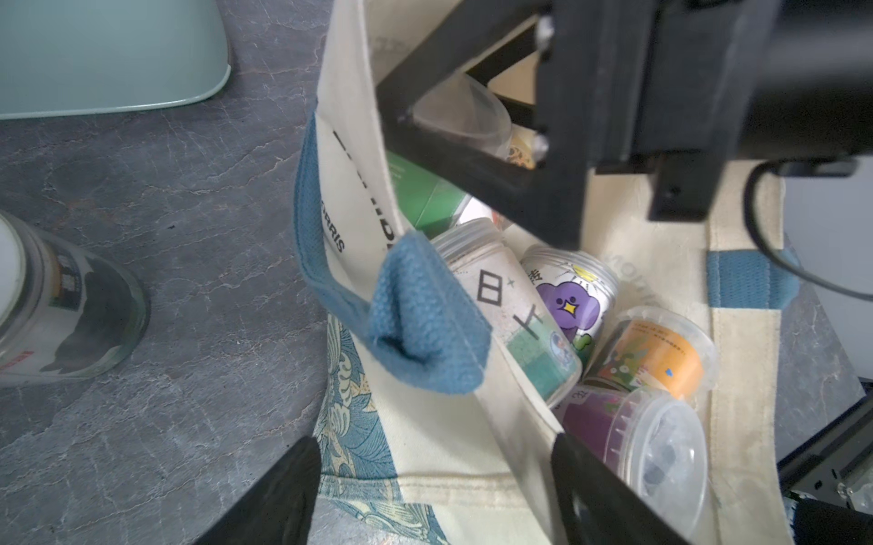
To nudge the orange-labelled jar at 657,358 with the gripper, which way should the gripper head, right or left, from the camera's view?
right
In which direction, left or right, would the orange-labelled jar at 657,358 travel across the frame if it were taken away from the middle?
right
